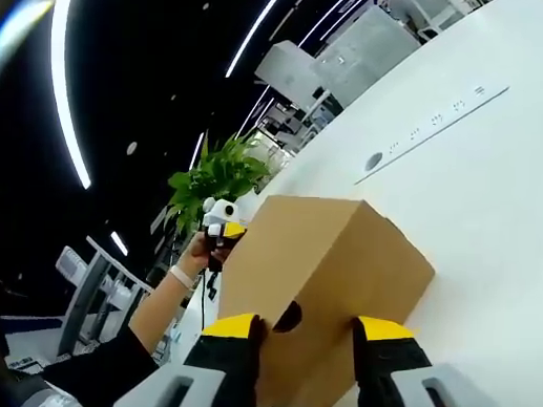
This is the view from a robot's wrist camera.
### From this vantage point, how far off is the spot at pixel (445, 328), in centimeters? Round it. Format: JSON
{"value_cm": 9}

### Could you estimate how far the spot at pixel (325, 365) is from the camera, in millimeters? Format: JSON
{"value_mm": 106}

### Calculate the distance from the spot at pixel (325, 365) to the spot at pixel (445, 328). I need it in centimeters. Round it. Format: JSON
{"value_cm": 8}

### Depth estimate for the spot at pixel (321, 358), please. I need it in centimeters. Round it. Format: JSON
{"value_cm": 11}

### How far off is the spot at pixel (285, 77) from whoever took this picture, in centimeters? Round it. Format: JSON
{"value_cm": 448}

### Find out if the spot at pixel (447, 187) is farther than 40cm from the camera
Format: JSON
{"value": false}

